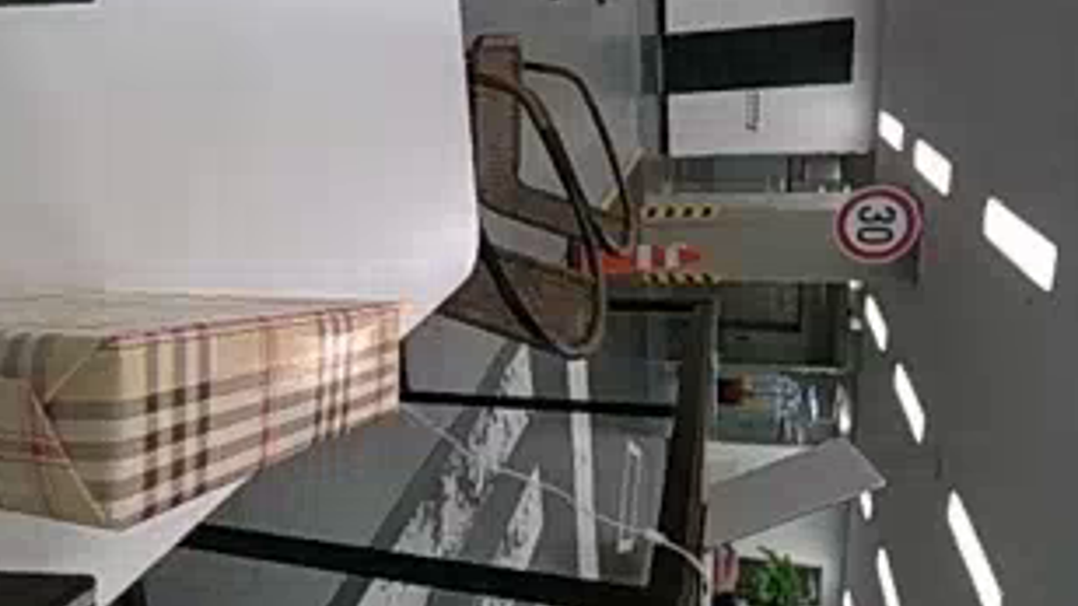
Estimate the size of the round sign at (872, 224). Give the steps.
True size ≈ 45.6 cm
Endpoints: (838, 224), (922, 224)
Size in the image = 922 − 838 = 84 px
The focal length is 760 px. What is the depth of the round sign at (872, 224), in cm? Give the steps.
Depth = focal length × true size ÷ size in the image = 760 × 45.6 ÷ 84 = 412.6 cm
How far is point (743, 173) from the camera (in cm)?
992.3
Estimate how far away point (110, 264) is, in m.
0.256
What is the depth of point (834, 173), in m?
9.566
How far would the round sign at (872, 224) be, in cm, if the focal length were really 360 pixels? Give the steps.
Depth = focal length × true size ÷ size in the image = 360 × 45.6 ÷ 84 = 195.4 cm
